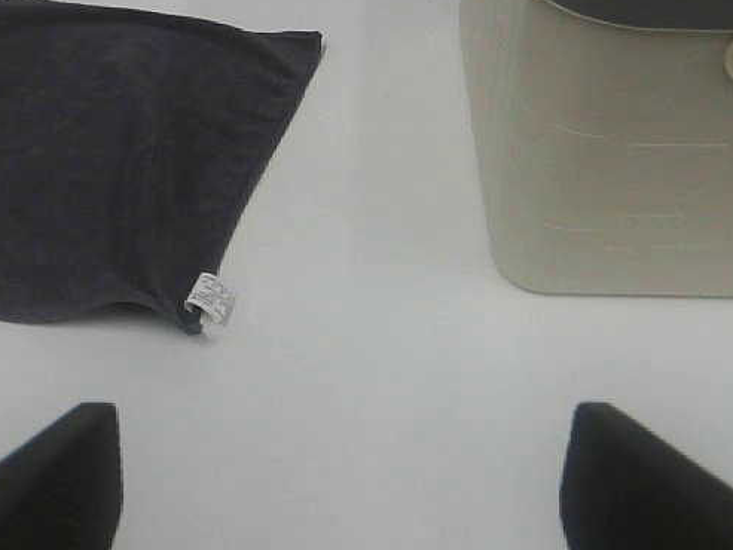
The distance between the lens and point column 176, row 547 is 36 centimeters.
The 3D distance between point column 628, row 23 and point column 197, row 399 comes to 28 centimeters.
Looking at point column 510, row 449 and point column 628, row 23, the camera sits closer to point column 628, row 23.
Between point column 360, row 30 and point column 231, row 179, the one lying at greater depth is point column 360, row 30.
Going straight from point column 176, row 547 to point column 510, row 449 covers 17 centimeters.
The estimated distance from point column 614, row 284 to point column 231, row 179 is 26 centimeters.
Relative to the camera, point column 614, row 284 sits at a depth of 45 centimeters.
